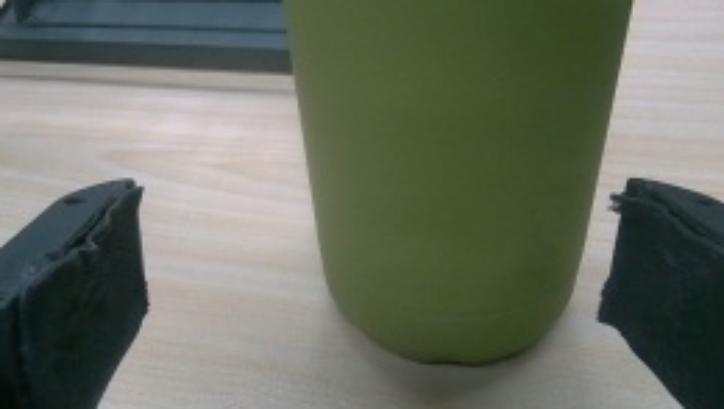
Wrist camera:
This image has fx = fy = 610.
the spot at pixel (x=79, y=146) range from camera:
26 cm.
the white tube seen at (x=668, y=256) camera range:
Not in this picture.
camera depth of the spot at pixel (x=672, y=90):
26 cm.
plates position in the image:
Not in this picture.
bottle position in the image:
(x=455, y=87)
